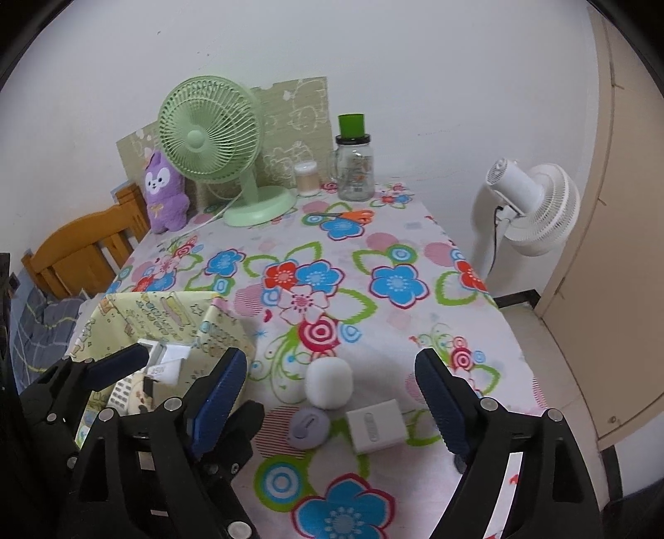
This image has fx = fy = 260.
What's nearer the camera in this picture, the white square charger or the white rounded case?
white square charger
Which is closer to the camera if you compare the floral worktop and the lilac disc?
lilac disc
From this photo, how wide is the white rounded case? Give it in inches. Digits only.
1.8
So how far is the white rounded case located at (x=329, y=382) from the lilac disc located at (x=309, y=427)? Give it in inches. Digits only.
1.9
